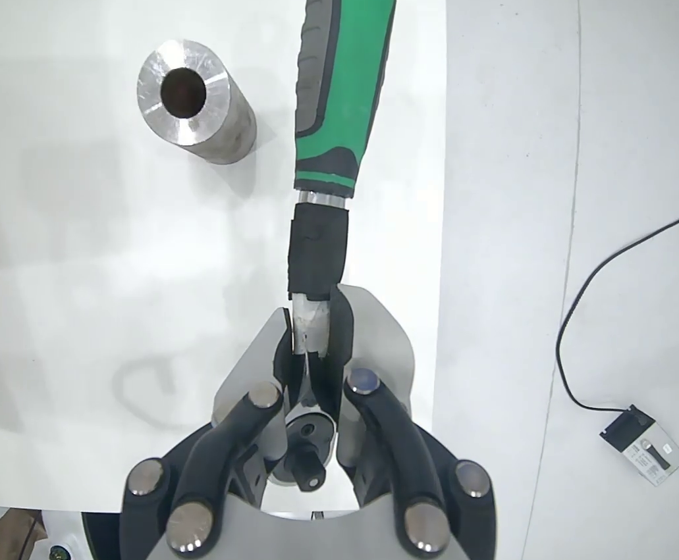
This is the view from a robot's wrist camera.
### What's the distance from my viewpoint to the spot at [430, 506]?
Around 2.3 inches.

### Where along the depth axis is the spot at [502, 401], counting from the camera?
Around 33.6 inches.

### camera to the spot at [523, 380] distance pls
Roughly 33.1 inches.

### The spot at [659, 287] is how far from the camera?
Its depth is about 31.3 inches.

### Length of the straight line joining the spot at [502, 401] and the spot at [430, 506]?
Approximately 37.1 inches.

### Relative to the camera, is the spot at [454, 169] farther off than the spot at [257, 292]?
Yes.

### Give the depth of the spot at [648, 125] relative to the camera.
It's about 29.1 inches away.

### Not the pixel distance, the real one: how far is the spot at [454, 169] from the spot at [257, 292]?
26.9 inches or so.

